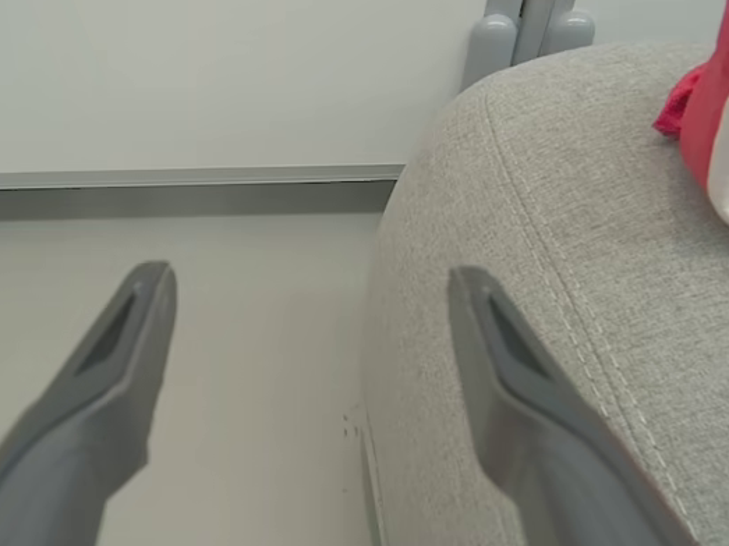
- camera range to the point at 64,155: 65.9 cm
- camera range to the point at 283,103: 64.8 cm
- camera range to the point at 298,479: 55.4 cm
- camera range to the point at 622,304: 23.0 cm
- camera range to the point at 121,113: 63.6 cm
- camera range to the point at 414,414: 30.7 cm
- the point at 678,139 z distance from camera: 27.2 cm
